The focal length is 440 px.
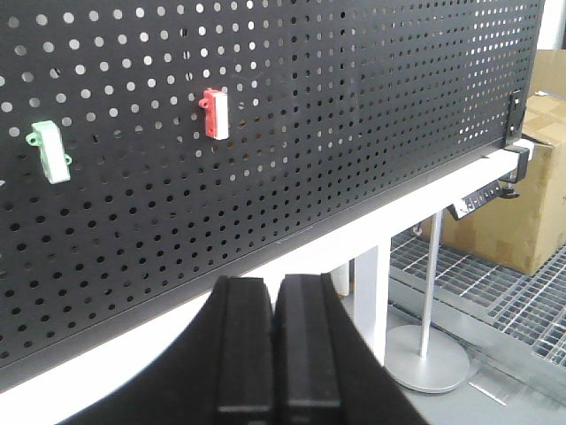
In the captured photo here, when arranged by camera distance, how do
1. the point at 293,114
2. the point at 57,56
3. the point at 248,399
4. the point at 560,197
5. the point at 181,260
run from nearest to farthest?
the point at 248,399, the point at 57,56, the point at 181,260, the point at 293,114, the point at 560,197

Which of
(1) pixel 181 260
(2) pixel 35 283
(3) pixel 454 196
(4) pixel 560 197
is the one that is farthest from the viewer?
(4) pixel 560 197

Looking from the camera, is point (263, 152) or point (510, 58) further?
point (510, 58)

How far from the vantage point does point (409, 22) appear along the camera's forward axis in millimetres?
484

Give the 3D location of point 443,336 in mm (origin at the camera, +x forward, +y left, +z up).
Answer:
(1481, -575, -482)

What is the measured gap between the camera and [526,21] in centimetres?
65.9

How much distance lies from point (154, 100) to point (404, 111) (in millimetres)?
321

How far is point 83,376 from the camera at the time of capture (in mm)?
349

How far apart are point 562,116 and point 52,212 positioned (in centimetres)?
170.0

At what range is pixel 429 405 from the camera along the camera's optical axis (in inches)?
50.20

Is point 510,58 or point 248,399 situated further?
point 510,58

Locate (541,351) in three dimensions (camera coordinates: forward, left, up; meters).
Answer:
(1.264, -0.775, -0.455)

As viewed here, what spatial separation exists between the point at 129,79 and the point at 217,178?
4.51 inches

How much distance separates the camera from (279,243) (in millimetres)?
467

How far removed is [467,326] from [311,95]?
4.121 ft

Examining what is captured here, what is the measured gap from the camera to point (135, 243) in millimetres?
357

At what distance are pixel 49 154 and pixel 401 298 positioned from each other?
59.38 inches

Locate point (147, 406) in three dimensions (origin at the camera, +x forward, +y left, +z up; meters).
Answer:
(0.063, 0.018, -0.031)

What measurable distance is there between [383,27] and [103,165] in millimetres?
321

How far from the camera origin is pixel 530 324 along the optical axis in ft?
4.423

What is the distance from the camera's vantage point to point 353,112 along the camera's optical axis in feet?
1.551

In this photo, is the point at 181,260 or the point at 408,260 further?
the point at 408,260

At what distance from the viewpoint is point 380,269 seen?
658 mm
